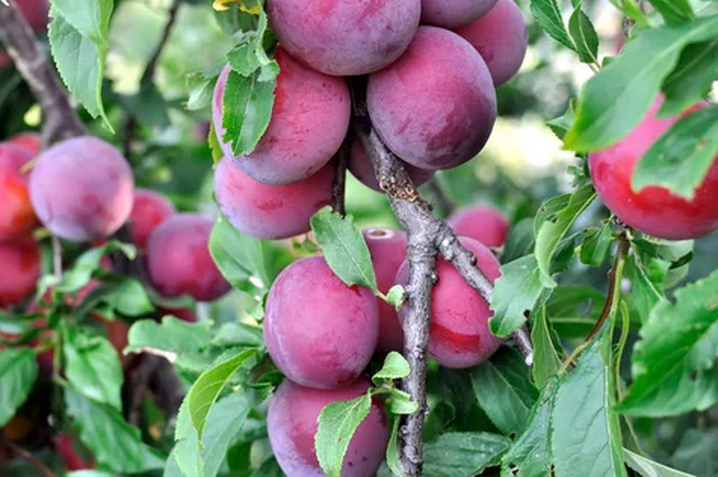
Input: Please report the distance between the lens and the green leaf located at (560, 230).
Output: about 39.0 cm
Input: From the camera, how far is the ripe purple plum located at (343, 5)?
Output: about 40.4 cm
